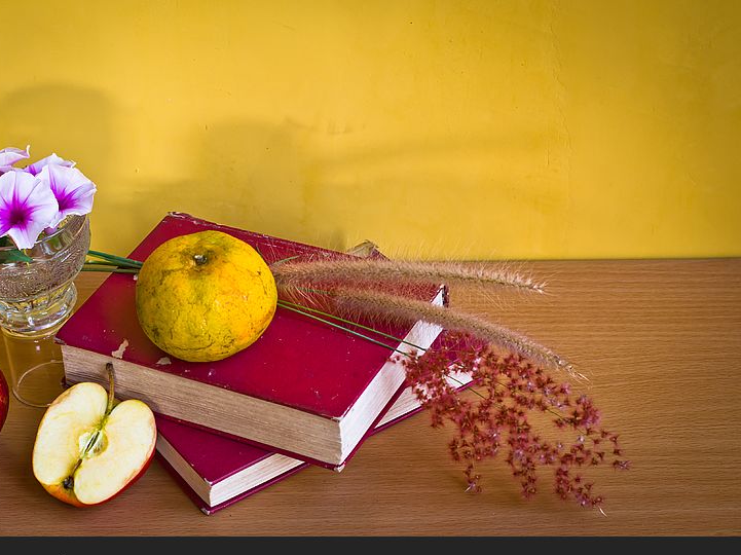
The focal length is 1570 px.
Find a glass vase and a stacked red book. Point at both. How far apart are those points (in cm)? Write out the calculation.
Glass vase: pixel (26, 298), depth: about 88.7 cm
Stacked red book: pixel (246, 386), depth: about 83.7 cm
Offset in the image plane: about 13.4 cm
Depth offset = 88.7 - 83.7 = 5.0 cm
Straight-line distance = sqrt(offset in the image plane^2 + depth offset^2) = sqrt(13.4^2 + 5.0^2) = 14.3 cm
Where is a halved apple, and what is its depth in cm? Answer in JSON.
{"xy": [93, 444], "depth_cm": 84.5}
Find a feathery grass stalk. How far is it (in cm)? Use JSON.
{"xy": [398, 272], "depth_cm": 87.2}
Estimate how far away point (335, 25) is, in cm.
95.8
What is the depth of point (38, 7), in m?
0.956
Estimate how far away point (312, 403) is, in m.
0.827
